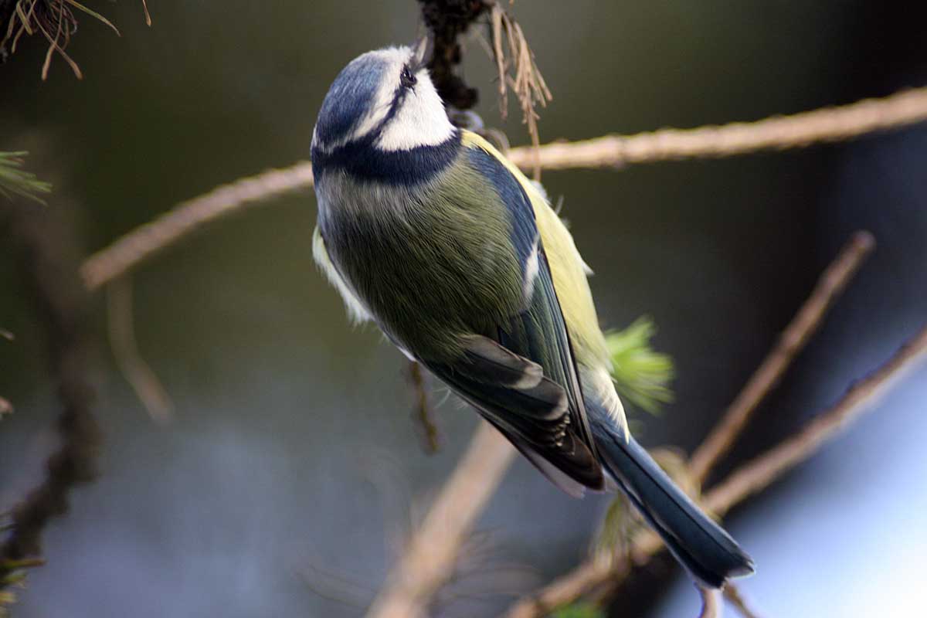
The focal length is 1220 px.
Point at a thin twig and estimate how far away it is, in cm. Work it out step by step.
Location: (782, 356)
Edges: (692, 478), (868, 233)
Size in pixels = √((868 − 692)² + (478 − 233)²) = 302 px
Physical size ≈ 5.5 cm
Depth = focal length × physical size ÷ size in pixels = 1220 × 5.5 ÷ 302 = 22.2 cm
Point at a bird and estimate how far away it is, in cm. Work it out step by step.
Location: (482, 289)
Edges: (330, 89), (708, 585)
Size in pixels = √((708 − 330)² + (585 − 89)²) = 624 px
Physical size ≈ 11.3 cm
Depth = focal length × physical size ÷ size in pixels = 1220 × 11.3 ÷ 624 = 22.1 cm
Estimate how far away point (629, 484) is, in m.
0.226
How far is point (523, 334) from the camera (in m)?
0.220
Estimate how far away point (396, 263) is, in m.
0.219
